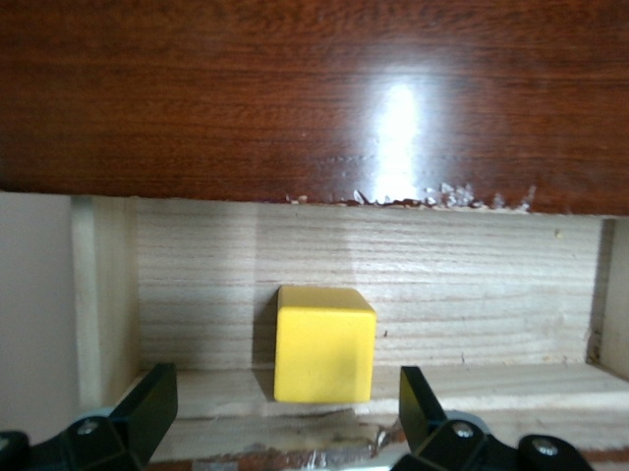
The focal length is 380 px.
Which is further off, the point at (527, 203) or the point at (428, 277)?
point at (428, 277)
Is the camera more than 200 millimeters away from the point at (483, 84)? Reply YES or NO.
NO
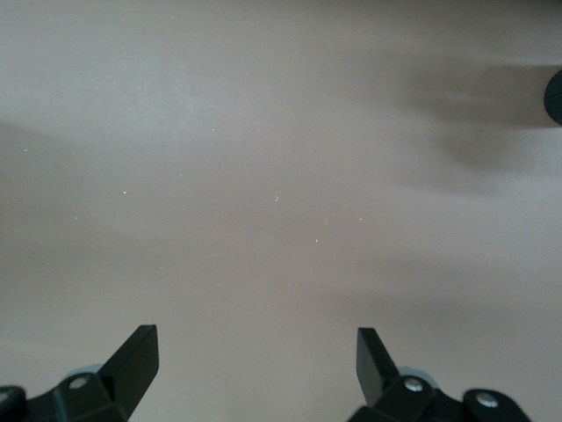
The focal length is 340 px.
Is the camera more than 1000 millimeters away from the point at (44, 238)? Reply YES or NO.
NO
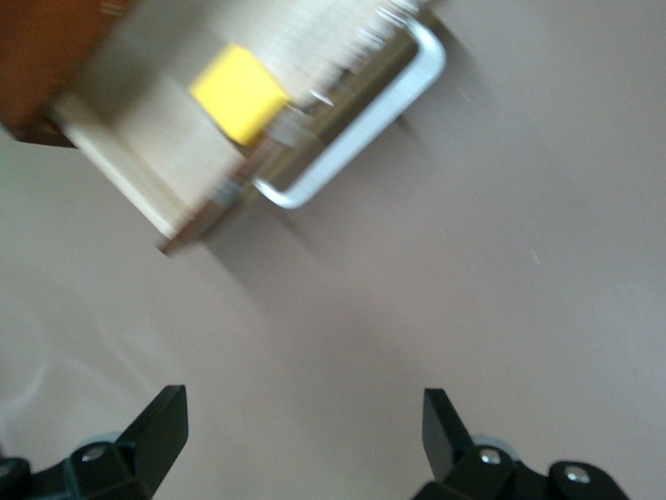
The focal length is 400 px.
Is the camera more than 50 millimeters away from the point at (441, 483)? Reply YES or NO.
YES
